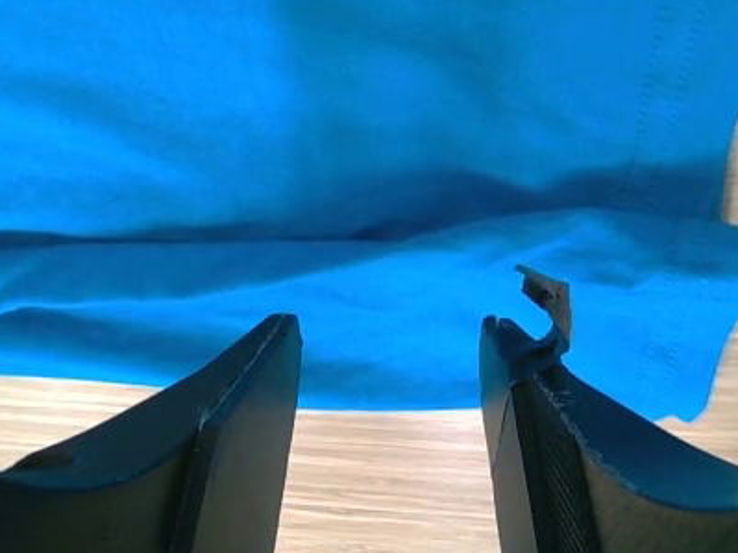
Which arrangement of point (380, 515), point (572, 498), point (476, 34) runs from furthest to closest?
point (380, 515)
point (476, 34)
point (572, 498)

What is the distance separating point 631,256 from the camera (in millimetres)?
171

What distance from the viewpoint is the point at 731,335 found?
0.207m

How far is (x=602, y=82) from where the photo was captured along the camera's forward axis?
0.155m

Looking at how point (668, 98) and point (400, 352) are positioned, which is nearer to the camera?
point (668, 98)

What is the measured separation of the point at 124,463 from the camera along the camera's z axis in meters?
0.072

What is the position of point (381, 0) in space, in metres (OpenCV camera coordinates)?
(0.003, -0.058, 0.150)

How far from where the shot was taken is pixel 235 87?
0.172 metres

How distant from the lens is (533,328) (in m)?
0.210

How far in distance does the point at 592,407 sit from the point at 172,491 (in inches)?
2.13

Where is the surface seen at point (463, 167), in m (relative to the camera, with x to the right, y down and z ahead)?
(0.023, -0.027, 0.177)

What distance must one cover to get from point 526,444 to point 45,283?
6.43 inches

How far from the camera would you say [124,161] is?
0.191 metres

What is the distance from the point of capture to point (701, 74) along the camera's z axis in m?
0.150

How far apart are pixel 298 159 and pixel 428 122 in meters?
0.035

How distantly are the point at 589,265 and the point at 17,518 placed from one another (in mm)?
151

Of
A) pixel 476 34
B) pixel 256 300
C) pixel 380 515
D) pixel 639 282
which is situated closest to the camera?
pixel 476 34

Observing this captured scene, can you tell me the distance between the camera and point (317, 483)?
302 mm

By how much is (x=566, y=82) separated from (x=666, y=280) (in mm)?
54

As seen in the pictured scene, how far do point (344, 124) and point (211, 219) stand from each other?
5.0 cm

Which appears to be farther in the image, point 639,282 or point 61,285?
point 61,285

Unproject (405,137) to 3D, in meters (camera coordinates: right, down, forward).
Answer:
(0.009, -0.034, 0.174)

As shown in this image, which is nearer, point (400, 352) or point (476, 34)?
point (476, 34)
